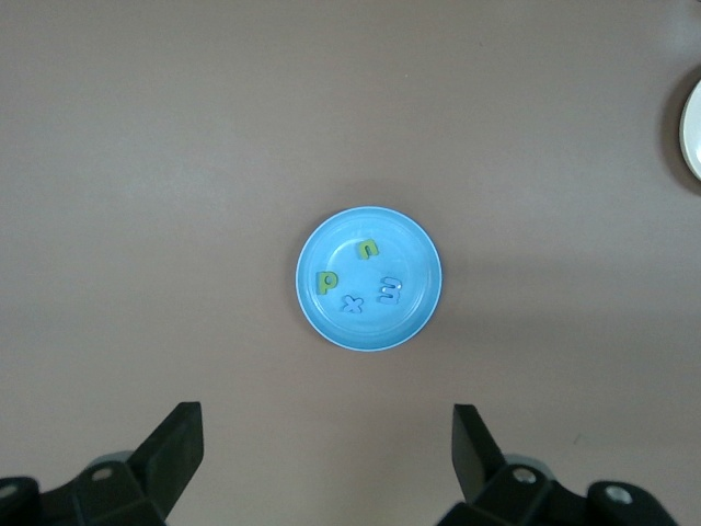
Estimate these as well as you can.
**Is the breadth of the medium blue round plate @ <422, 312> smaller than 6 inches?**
no

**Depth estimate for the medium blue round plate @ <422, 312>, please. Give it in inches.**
roughly 23.4 inches

